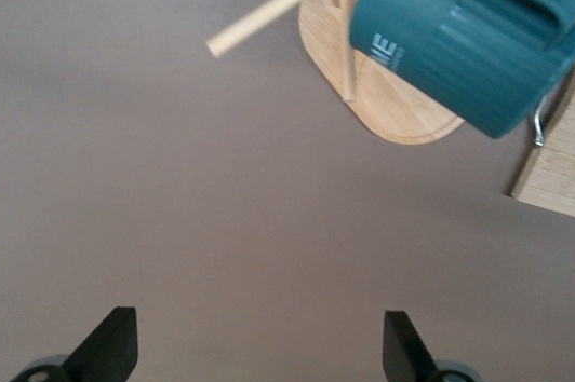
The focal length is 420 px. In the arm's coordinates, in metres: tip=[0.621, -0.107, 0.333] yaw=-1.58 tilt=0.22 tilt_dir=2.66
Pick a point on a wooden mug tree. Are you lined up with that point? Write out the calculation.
Wooden mug tree: at (390, 107)
Where the gripper would land: (307, 148)
Offset right in the picture: about 0.093 m
Offset up in the picture: about 0.048 m
Picture right, in the arm's axes = (cos(yaw), sin(yaw)) = (cos(-1.58), sin(-1.58)) = (-0.009, -1.000)
Picture up, in the arm's axes = (-sin(yaw), cos(yaw)) = (1.000, -0.009)
Move = offset right * picture right + offset up * picture up = 0.093 * (-0.009, -1.000) + 0.048 * (1.000, -0.009) = (0.047, -0.093) m
Goal = tip + move = (0.621, -0.107) + (0.047, -0.093) = (0.668, -0.200) m
Distance to move = sqrt(0.047^2 + (-0.093)^2) = 0.104 m
Lined up (within 0.02 m)? 0.104 >= 0.02, so no
